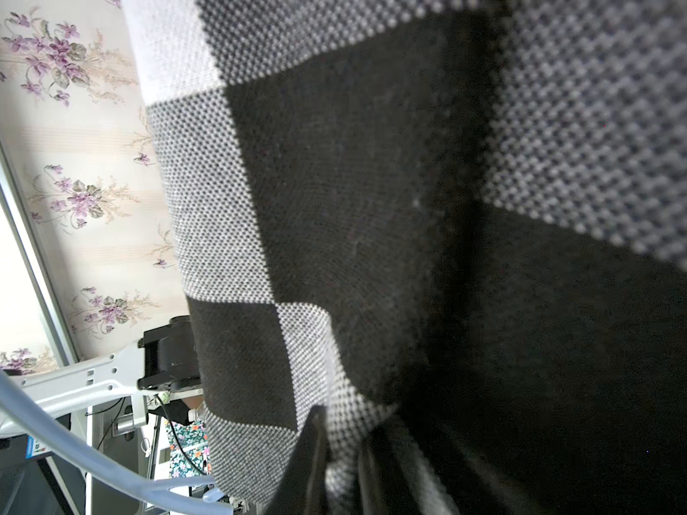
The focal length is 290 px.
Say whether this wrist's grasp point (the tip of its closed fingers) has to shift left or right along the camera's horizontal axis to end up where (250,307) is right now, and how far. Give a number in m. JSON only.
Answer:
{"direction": "left", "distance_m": 0.031}

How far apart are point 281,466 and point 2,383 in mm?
146

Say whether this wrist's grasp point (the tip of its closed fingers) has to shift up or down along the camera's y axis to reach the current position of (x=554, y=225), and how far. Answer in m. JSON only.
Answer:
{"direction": "up", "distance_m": 0.055}

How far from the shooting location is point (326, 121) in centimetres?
6.6

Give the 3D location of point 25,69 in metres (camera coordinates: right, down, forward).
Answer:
(-0.497, -0.274, 0.436)

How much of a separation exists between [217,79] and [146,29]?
2.7cm

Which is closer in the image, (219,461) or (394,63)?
(394,63)

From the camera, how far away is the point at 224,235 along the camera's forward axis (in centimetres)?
9.1

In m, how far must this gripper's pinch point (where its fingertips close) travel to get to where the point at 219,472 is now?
0.056

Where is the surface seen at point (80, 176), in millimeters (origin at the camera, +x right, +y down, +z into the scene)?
(-481, -138, 514)

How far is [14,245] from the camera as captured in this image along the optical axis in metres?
0.517

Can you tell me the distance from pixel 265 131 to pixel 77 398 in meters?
0.443

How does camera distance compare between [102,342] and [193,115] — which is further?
[102,342]

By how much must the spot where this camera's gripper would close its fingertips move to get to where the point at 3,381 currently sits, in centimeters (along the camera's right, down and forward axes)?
(-14.8, 0.1, 2.8)

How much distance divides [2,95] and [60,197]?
0.155 metres

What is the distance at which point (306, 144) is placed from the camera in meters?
0.072

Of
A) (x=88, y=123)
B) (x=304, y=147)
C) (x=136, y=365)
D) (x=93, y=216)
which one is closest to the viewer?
(x=304, y=147)

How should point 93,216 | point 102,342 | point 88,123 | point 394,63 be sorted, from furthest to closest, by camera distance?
1. point 102,342
2. point 93,216
3. point 88,123
4. point 394,63

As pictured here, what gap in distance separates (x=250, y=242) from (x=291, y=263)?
0.56 inches

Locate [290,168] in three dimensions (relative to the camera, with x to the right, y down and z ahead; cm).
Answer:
(-1.4, -2.2, 7.7)

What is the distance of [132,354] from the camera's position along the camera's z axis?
1.183 ft

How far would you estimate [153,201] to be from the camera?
0.575m

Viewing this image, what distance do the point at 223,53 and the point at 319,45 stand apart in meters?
0.027

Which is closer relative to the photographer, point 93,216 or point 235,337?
point 235,337

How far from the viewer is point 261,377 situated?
110 mm

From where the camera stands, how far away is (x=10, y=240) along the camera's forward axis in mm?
512

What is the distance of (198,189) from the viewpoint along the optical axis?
0.286ft
